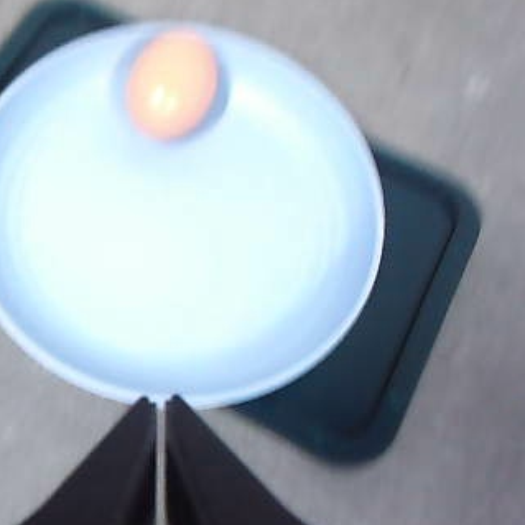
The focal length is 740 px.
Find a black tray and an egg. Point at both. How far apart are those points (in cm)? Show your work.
Black tray: at (343, 410), depth ≈ 34.2 cm
Egg: at (170, 89), depth ≈ 36.0 cm
Gap in the image plane ≈ 17.0 cm
Depth gap = 36.0 - 34.2 = 1.8 cm
Total distance = √(gap in the image plane² + depth gap²) = √(17.0² + 1.8²) = 17.1 cm
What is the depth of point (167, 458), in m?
0.10
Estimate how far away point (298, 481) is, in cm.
33.3
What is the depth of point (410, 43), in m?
0.44
